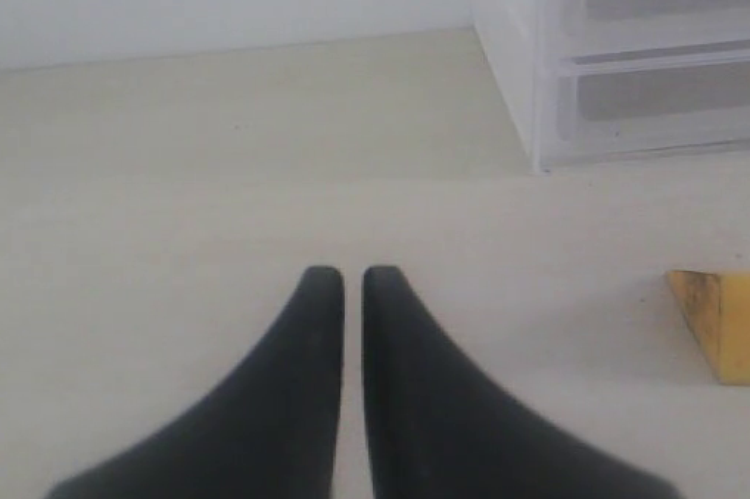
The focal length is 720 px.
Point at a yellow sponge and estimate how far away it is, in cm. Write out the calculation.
Location: (743, 324)
Endpoints: (732, 384), (736, 272)
Size in pixels = √((736 − 732)² + (384 − 272)²) = 112 px
Real size ≈ 5.1 cm
Depth = focal length × real size / size in pixels = 720 × 5.1 / 112 = 32.8 cm
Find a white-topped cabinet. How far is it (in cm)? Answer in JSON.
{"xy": [657, 111], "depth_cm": 46.1}
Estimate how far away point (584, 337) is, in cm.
35.3
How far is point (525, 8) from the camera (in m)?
0.455
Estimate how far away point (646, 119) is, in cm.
46.4
